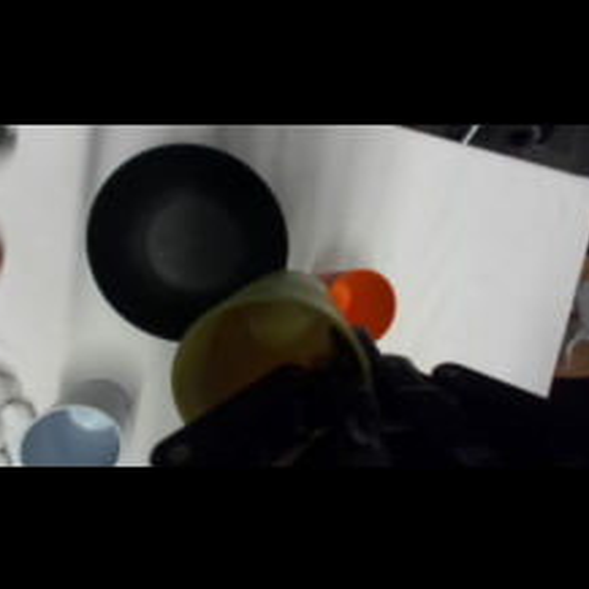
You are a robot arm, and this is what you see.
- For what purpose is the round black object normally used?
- It is a bowl, which is normally used for holding or serving food.
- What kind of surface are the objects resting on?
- The objects are resting on a white surface that appears to be covered with cloth.
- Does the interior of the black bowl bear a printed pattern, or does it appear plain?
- The interior of the black bowl appears plain, with no visible printed pattern.
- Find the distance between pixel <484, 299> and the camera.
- Approx. 0.474 m
